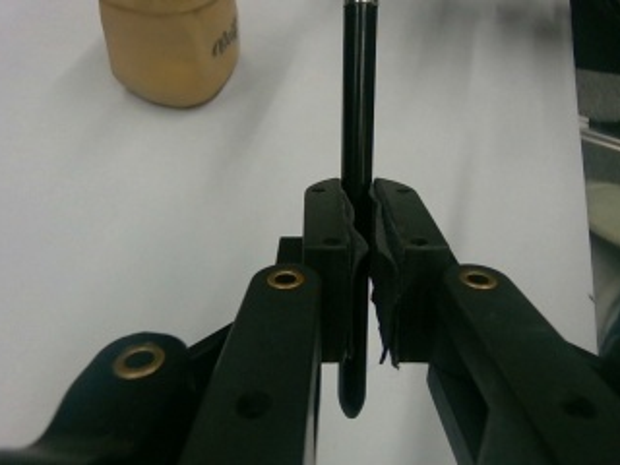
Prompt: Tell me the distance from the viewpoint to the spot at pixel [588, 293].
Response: 21.7 centimetres.

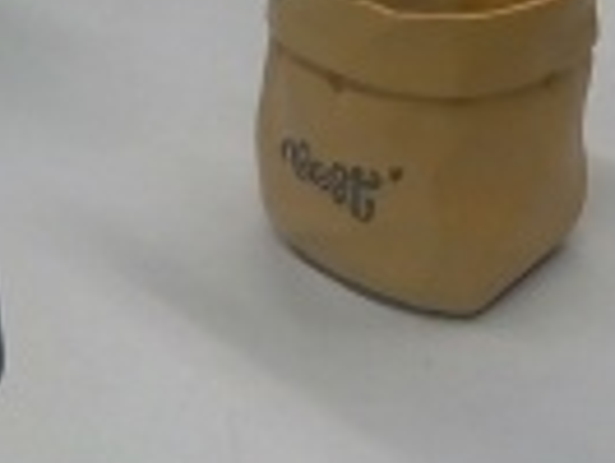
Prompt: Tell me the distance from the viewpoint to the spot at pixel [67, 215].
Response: 29.1 centimetres.

